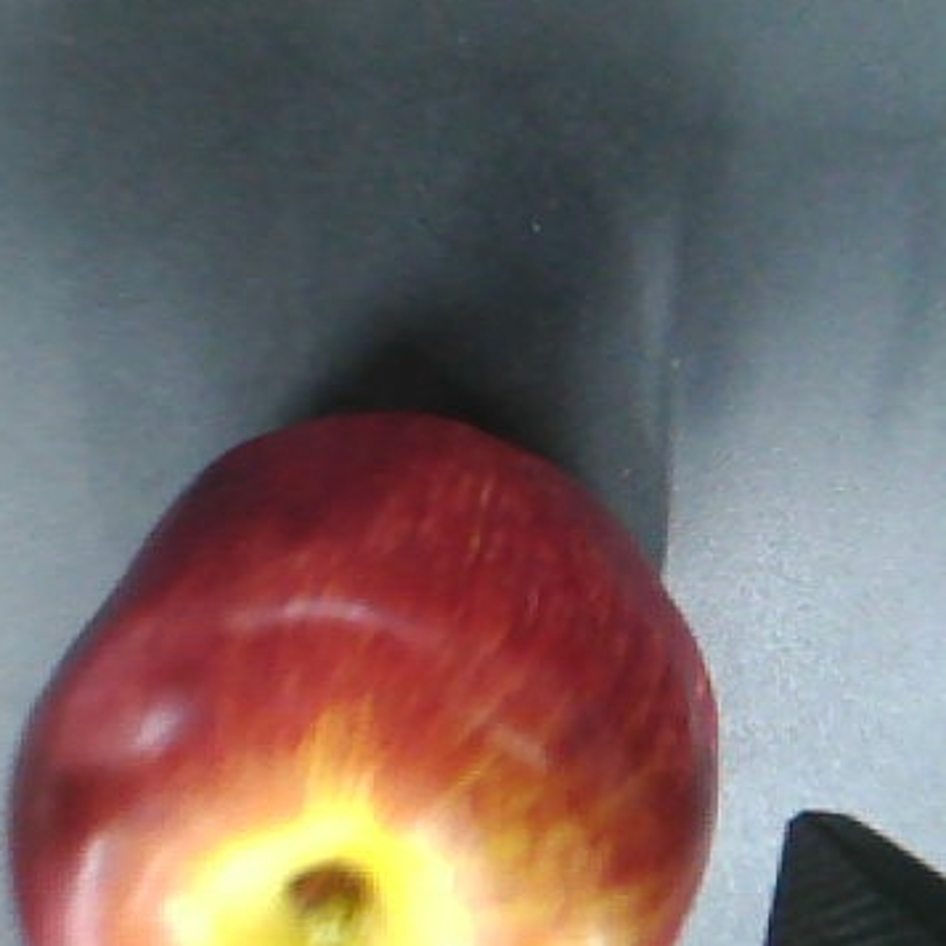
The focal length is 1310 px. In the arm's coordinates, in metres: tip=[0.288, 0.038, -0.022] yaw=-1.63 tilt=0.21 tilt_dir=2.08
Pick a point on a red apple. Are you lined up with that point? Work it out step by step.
Red apple: pixel (364, 783)
Where the gripper would land: (353, 901)
Error right in the image ≈ 0.001 m
Error up in the image ≈ 0.013 m
Image right, in the arm's axes = (cos(yaw), sin(yaw)) = (cos(-1.63), sin(-1.63)) = (-0.059, -0.998)
Image up, in the arm's axes = (-sin(yaw), cos(yaw)) = (0.998, -0.059)
Move = error right × image right + error up × image up = 0.001 × (-0.059, -0.998) + 0.013 × (0.998, -0.059) = (0.013, -0.002) m
New position = tip + move = (0.288, 0.038) + (0.013, -0.002) = (0.301, 0.036) m
Distance to move = √(0.013² + (-0.002)²) = 0.013 m
Lined up (within 0.02 m)? 0.013 < 0.02, so yes
